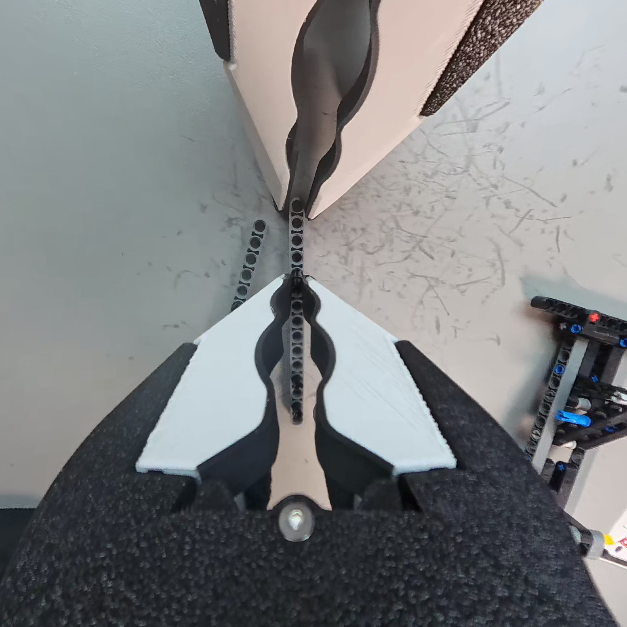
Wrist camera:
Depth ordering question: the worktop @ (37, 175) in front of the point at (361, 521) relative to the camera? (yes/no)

no

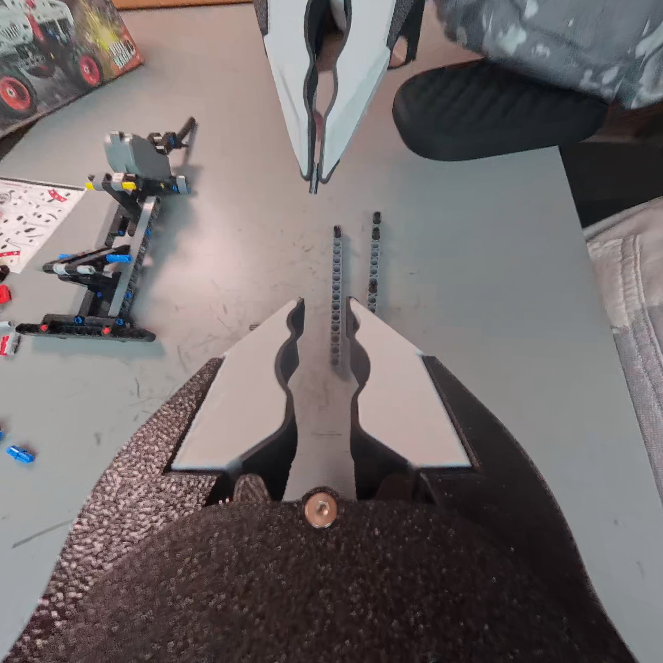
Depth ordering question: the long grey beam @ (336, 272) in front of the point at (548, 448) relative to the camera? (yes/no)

no

